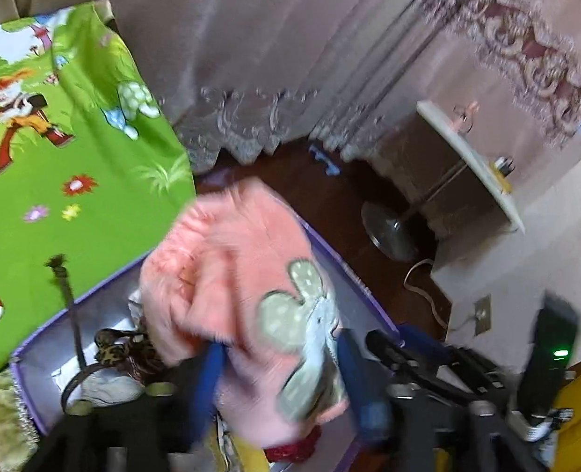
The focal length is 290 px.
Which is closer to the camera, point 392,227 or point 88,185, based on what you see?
point 88,185

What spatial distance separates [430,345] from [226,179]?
44.69 inches

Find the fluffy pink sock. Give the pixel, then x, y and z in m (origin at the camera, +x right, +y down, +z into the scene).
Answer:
(237, 286), at (-0.021, 0.020, 0.112)

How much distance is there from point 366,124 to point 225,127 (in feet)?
2.94

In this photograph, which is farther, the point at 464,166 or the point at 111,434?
the point at 464,166

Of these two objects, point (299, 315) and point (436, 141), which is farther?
point (436, 141)

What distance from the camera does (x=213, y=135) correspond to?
2.922 feet

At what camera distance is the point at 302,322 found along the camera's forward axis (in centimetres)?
10.7

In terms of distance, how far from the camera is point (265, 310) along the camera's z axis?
104 millimetres

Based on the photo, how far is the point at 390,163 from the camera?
67.55 inches

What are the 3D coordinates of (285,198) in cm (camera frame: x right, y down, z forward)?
(-2.3, -17.6, 135.5)

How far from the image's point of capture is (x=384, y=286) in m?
1.32

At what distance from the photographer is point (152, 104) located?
282 mm

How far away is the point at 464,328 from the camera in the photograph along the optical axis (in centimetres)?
119.4

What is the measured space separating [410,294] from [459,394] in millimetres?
1360

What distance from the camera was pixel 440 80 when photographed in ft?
4.07

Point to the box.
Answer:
(359, 282)

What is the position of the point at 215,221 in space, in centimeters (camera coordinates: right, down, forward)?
(-3.7, -0.8, 13.9)

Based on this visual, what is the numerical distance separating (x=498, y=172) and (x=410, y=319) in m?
0.88

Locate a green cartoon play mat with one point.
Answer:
[3,179]
